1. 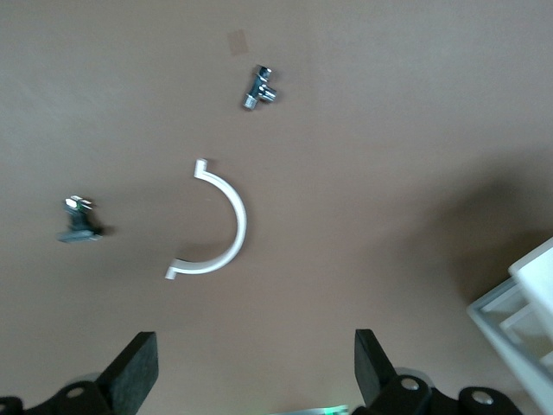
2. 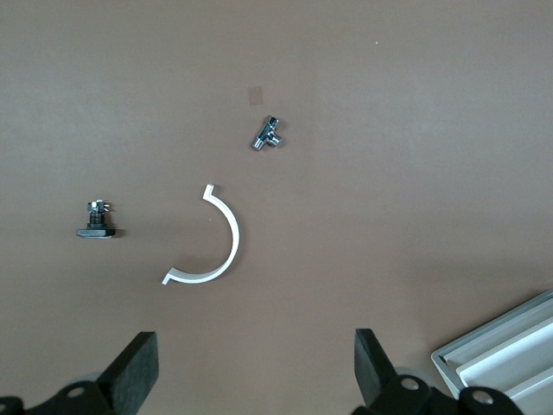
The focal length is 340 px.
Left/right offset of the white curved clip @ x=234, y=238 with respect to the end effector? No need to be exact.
7cm left.
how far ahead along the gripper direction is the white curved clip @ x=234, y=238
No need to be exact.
About 42cm.
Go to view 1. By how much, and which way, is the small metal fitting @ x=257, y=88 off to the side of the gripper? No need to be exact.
2cm left.
